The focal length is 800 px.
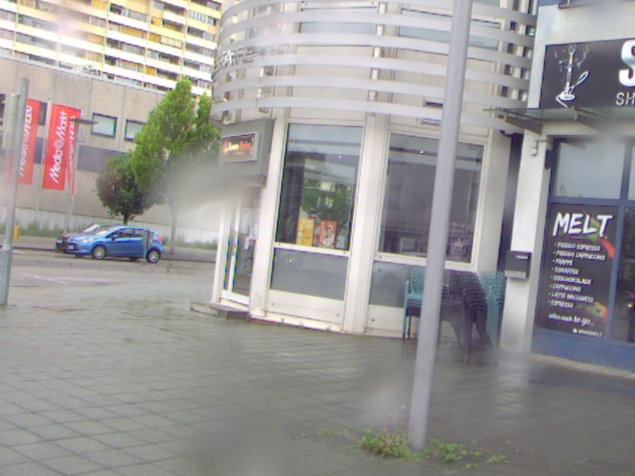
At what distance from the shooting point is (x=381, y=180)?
12.4 meters

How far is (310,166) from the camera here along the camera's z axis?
1874cm

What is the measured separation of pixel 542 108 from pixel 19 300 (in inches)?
357

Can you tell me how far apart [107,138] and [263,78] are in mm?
48587

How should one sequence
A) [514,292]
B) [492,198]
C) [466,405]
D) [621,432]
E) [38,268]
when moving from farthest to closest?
[38,268] → [492,198] → [514,292] → [466,405] → [621,432]

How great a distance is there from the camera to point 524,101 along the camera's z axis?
39.6ft

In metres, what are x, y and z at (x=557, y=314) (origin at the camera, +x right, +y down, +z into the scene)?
(3.49, 1.06, 11.23)

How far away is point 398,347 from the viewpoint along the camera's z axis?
11667mm

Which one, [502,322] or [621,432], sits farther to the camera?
[502,322]

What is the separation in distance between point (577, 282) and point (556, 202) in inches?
46.2

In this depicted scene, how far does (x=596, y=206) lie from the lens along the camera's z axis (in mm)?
10889

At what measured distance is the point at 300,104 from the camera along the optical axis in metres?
12.5

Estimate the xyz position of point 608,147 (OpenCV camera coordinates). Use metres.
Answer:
(4.09, -1.23, 10.87)

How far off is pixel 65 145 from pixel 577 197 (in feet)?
145

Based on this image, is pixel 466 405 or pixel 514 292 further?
pixel 514 292

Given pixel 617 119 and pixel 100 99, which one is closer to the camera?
pixel 617 119

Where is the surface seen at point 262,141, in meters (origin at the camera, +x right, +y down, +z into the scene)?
(-0.88, -1.53, 13.45)

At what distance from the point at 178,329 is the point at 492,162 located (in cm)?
529

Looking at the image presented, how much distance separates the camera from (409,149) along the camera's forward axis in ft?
40.9

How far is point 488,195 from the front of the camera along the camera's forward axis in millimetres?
12311

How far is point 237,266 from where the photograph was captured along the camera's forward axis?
14460mm

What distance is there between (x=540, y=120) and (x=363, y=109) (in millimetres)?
2634

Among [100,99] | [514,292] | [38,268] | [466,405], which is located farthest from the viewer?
[100,99]
